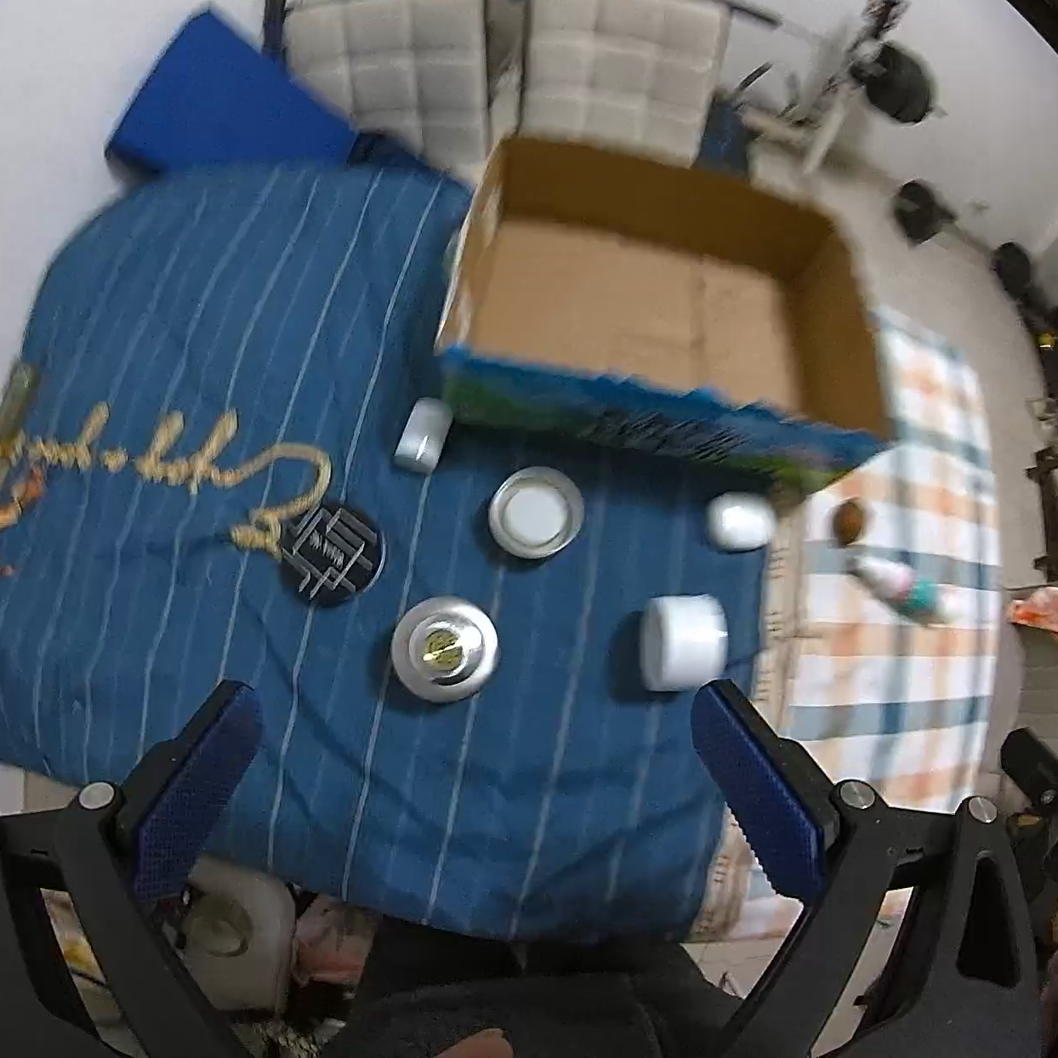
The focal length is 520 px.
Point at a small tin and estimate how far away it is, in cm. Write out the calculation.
Pixel: (446, 649)
Endpoints: (411, 690), (478, 607)
Apparent span = sqrt((478 - 411)^2 + (690 - 607)^2) = 107 px
Real span ≈ 7.3 cm
Depth = focal length * real span / apparent span = 520 * 7.3 / 107 = 35.5 cm
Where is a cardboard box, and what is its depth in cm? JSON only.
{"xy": [630, 299], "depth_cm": 48.3}
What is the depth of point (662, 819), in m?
0.353
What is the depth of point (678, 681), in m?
0.349
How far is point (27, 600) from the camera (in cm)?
36.3
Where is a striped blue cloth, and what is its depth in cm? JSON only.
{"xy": [554, 802], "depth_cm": 35.8}
